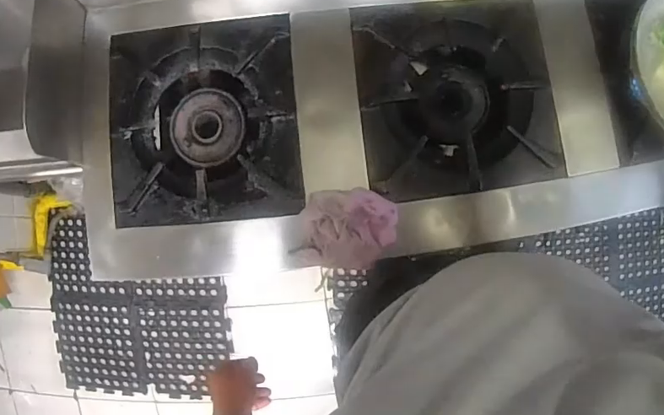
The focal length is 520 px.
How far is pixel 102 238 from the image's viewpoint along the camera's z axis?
77.5 cm

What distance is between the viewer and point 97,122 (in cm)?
75.7

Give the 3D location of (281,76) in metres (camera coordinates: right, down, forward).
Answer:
(-0.078, -0.192, 0.756)

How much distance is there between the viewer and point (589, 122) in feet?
2.47

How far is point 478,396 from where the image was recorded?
307 mm

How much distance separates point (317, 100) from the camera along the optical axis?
747mm

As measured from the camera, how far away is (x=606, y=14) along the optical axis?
74.1 cm

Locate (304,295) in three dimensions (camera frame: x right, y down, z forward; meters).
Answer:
(-0.088, 0.266, 1.560)

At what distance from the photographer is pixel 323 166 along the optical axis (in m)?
0.74

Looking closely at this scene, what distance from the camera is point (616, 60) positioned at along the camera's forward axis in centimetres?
74.3

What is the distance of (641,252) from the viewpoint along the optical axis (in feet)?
5.11

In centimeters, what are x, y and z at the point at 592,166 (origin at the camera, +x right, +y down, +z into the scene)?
(40.8, -5.4, 74.6)
